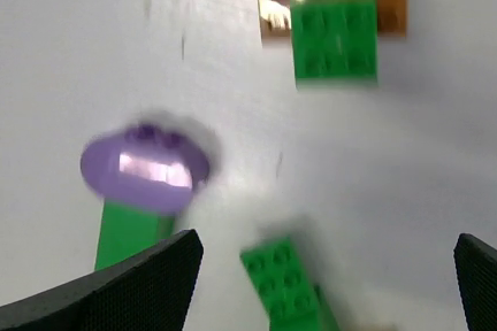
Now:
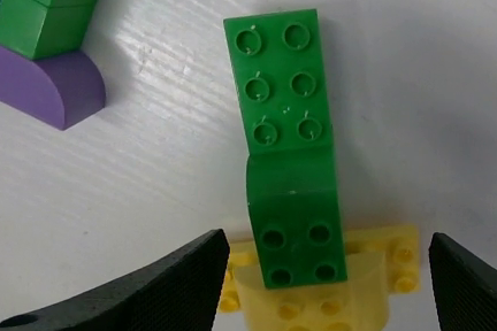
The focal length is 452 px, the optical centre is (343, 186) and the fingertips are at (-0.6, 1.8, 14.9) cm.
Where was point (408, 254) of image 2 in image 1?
out of view
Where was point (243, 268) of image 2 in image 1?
out of view
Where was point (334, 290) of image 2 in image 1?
out of view
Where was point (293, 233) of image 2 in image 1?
out of view
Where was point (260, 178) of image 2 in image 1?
out of view
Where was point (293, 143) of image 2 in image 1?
[292, 312]
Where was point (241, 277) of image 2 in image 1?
out of view
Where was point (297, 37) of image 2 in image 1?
[280, 255]
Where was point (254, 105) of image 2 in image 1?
[266, 296]
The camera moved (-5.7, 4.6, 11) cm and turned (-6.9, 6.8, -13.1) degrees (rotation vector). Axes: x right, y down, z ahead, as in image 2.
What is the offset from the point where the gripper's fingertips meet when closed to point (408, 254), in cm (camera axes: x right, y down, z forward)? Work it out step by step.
Match in image 1: out of view, so can't triangulate
Estimated depth ≈ 19.6 cm
Right of the camera = (x - centre x) · depth / focal length = (408 - 343) · 19.6 / 452 = 2.8 cm
Down from the camera = (y - centre y) · depth / focal length = (254 - 186) · 19.6 / 452 = 2.9 cm
From the fingertips = (right, down, depth) - fingertips = (2.8, 2.9, 19.6) - (-0.6, 1.8, 14.9) = (3.4, 1.1, 4.7) cm
Between the fingers? no
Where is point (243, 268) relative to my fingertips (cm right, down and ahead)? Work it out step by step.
Match in image 1: out of view, so can't triangulate
Estimated depth ≈ 18.5 cm
Right of the camera = (x - centre x) · depth / focal length = (243 - 343) · 18.5 / 452 = -4.1 cm
Down from the camera = (y - centre y) · depth / focal length = (268 - 186) · 18.5 / 452 = 3.4 cm
From the fingertips = (right, down, depth) - fingertips = (-4.1, 3.4, 18.5) - (-0.6, 1.8, 14.9) = (-3.5, 1.6, 3.6) cm
Between the fingers? no
